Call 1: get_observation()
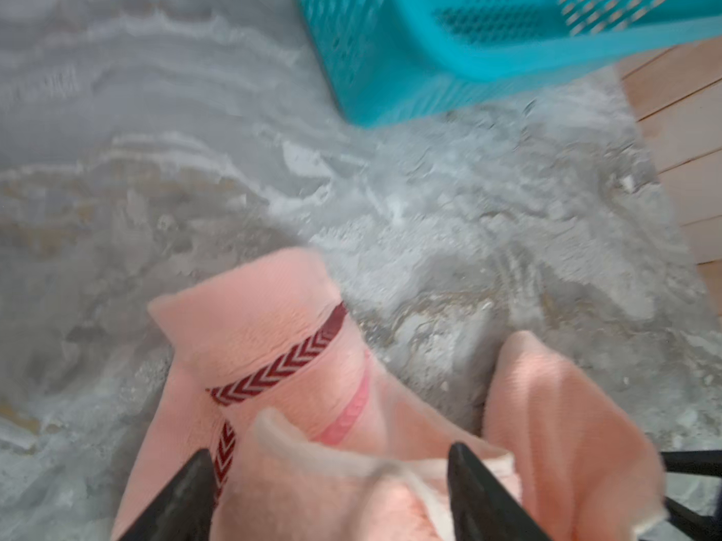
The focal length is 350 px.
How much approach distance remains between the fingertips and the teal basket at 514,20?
~327mm
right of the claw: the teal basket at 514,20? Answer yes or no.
Yes
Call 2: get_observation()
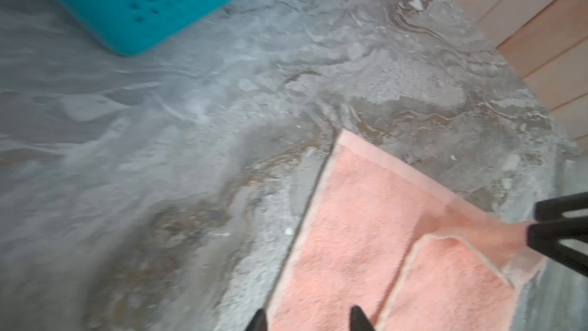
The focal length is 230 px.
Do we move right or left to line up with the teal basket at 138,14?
Left
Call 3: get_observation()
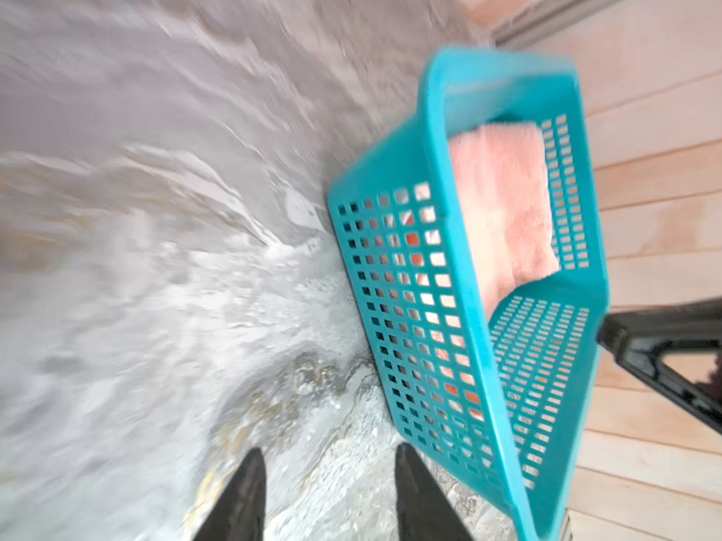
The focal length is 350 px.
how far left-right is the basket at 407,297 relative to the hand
Right: 47mm
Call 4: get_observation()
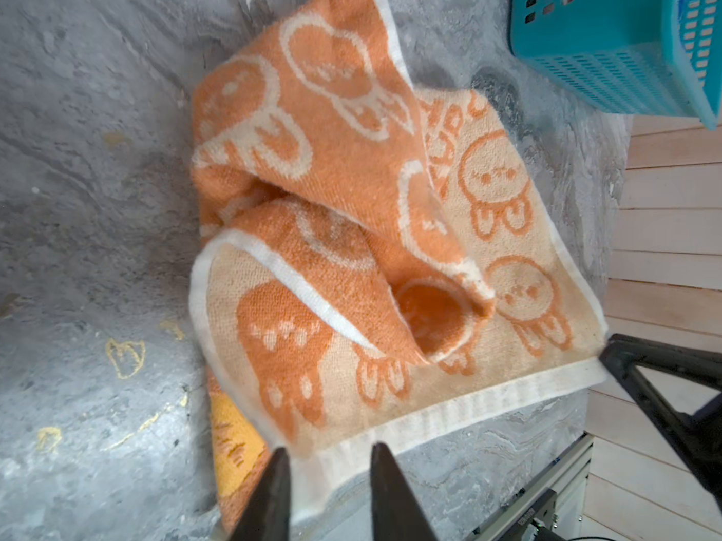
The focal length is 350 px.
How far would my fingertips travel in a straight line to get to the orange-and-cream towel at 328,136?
~96mm
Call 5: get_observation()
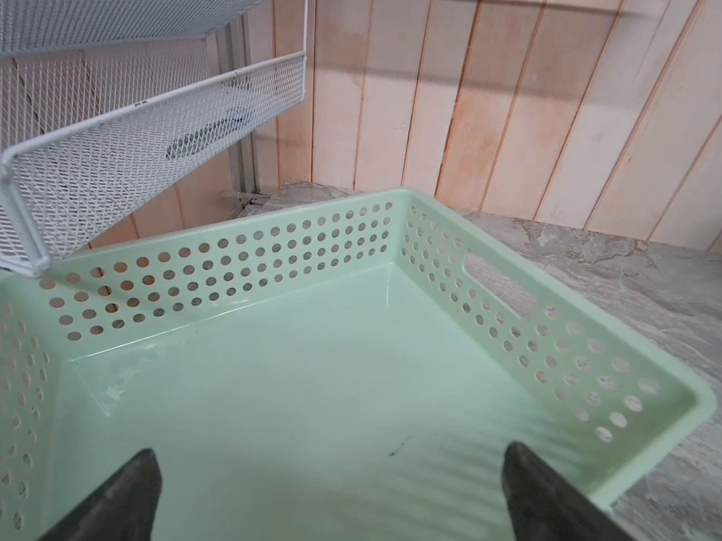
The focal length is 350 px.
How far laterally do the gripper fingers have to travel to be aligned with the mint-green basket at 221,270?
Left: 89mm
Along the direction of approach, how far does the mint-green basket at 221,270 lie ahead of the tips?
~199mm
